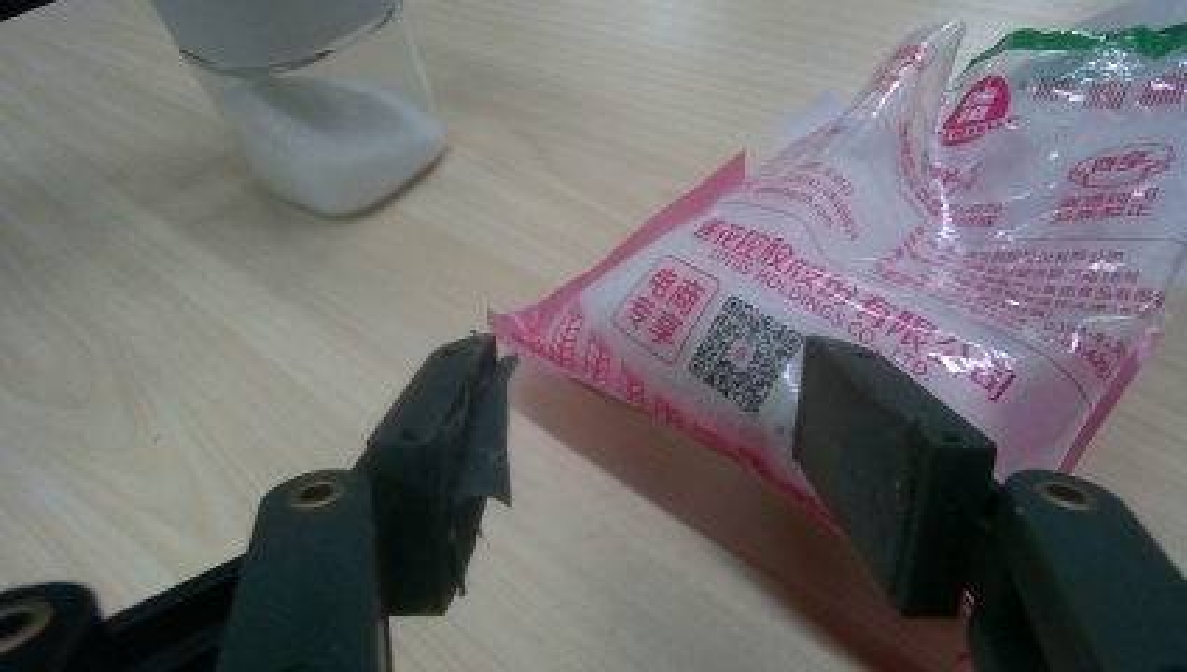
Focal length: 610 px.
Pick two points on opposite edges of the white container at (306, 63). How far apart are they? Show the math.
Real size ≈ 7.8 cm
Edges: (222, 116), (415, 56)
Apparent size = √((415 - 222)² + (116 - 56)²) = 202 px
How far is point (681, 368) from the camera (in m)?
0.15
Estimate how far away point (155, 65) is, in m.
0.38
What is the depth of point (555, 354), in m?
0.18
